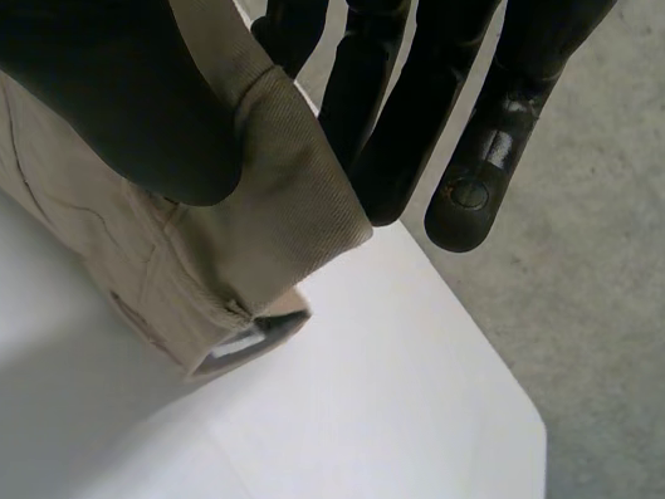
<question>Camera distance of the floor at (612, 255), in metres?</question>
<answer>Approximately 0.701 m.</answer>
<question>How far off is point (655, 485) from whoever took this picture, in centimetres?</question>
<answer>Approximately 75.8 cm.</answer>
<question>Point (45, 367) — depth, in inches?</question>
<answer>Approximately 10.7 in.</answer>
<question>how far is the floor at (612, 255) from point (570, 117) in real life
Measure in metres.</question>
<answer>Approximately 0.200 m.</answer>
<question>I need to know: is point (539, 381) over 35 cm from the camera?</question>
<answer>Yep.</answer>
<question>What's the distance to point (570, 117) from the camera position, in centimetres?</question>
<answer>Approximately 67.8 cm.</answer>
